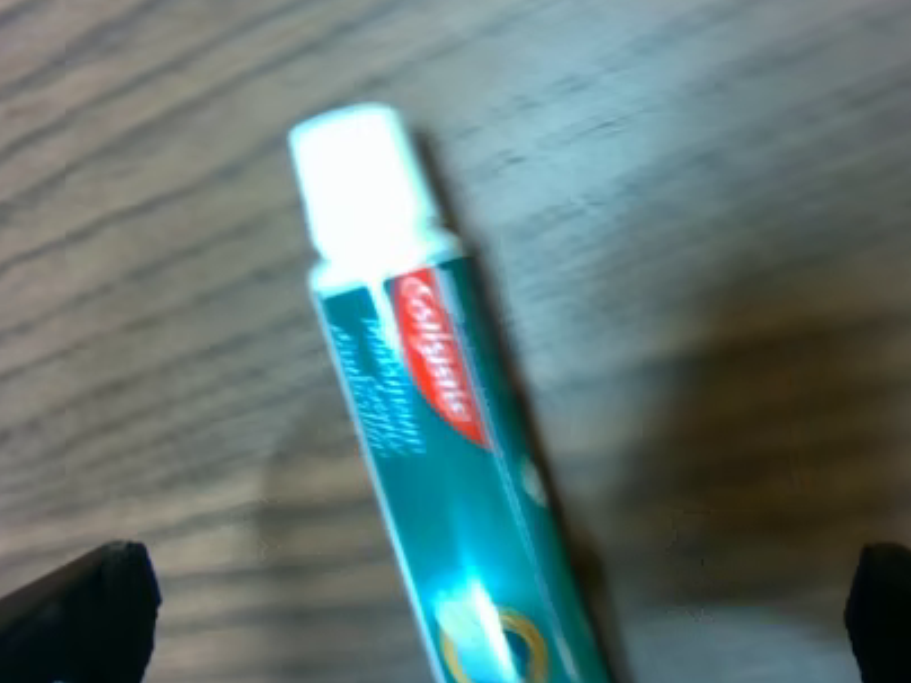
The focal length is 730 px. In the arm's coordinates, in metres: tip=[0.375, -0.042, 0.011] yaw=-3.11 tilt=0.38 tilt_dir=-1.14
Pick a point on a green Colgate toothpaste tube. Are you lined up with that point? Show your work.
Green Colgate toothpaste tube: at (522, 670)
Spot straight below the gripper: (493, 578)
Gap right in the image ≈ 0.005 m
Gap up in the image ≈ -0.012 m
Image right, in the arm's axes = (cos(yaw), sin(yaw)) = (cos(-3.11), sin(-3.11)) = (-1.000, -0.032)
Image up, in the arm's axes = (-sin(yaw), cos(yaw)) = (0.032, -1.000)
Move = gap right × image right + gap up × image up = 0.005 × (-1.000, -0.032) + (-0.012) × (0.032, -1.000) = (-0.005, 0.012) m
Goal = tip + move = (0.375, -0.042) + (-0.005, 0.012) = (0.370, -0.030) m
Distance to move = √((-0.005)² + 0.012²) = 0.013 m
Lined up (within 0.02 m)? 0.013 < 0.02, so yes
